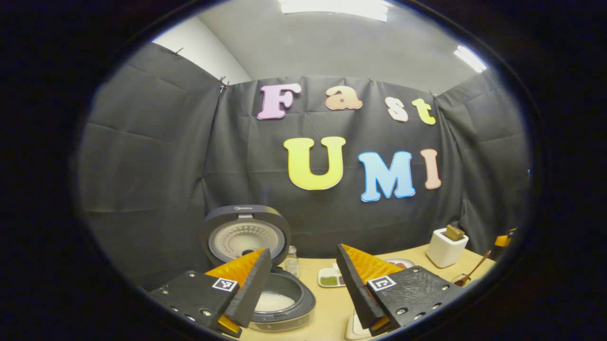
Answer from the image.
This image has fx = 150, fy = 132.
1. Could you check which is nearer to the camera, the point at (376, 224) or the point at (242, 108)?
point at (376, 224)
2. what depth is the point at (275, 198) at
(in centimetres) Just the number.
82.8
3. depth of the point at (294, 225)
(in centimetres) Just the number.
80.5
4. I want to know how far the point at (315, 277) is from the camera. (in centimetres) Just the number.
51.5
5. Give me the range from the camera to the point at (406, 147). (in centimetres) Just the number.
83.9
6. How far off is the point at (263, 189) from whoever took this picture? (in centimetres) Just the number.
84.0
